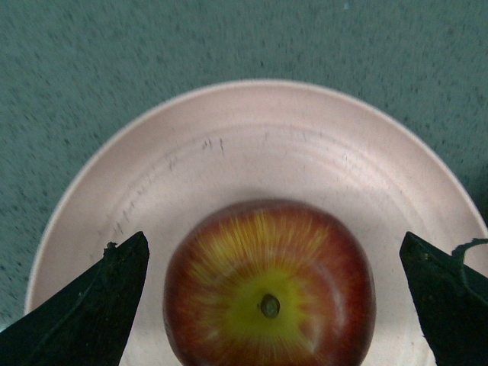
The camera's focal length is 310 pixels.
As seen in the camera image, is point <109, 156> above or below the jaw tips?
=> above
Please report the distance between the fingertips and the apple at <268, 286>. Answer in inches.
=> about 0.6 in
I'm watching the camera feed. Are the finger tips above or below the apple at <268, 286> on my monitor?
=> above
